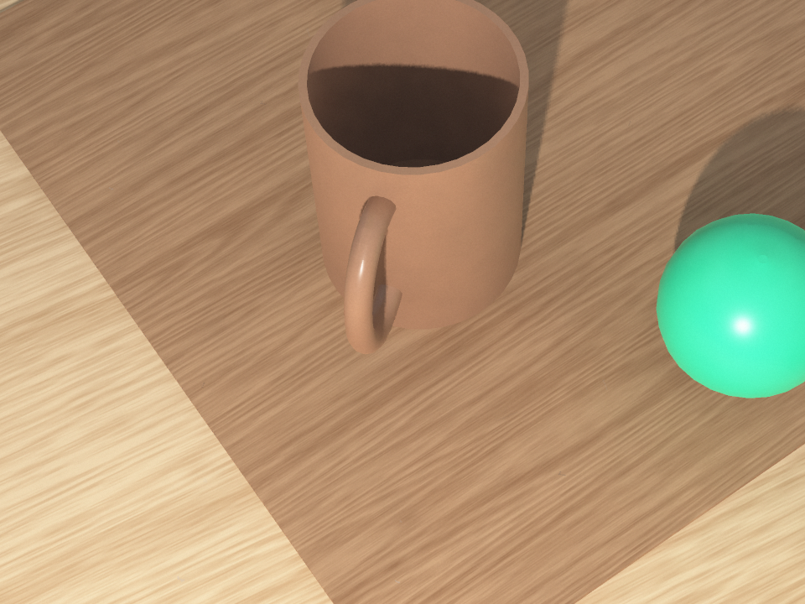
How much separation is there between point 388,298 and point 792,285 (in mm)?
146

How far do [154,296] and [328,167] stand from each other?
0.120 m

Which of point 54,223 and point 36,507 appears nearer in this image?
point 36,507

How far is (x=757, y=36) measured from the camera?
0.731 m

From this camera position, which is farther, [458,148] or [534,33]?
[534,33]

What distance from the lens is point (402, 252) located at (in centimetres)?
61.9

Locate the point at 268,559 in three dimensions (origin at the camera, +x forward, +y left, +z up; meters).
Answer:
(0.628, 0.048, -0.093)

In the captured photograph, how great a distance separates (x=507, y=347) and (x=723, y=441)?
8.8 cm

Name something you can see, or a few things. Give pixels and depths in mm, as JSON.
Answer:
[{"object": "ball", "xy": [737, 305], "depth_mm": 599}]

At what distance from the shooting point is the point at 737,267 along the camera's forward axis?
1.974ft

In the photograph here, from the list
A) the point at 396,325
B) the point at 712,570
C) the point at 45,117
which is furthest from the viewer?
the point at 45,117

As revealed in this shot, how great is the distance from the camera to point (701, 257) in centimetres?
61.1

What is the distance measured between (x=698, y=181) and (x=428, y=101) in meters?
0.116

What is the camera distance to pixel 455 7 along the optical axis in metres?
0.612

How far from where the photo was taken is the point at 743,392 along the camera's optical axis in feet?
2.028

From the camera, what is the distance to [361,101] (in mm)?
656

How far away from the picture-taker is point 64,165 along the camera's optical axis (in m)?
0.711

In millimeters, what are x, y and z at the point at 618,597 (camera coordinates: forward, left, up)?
(616, -76, -105)
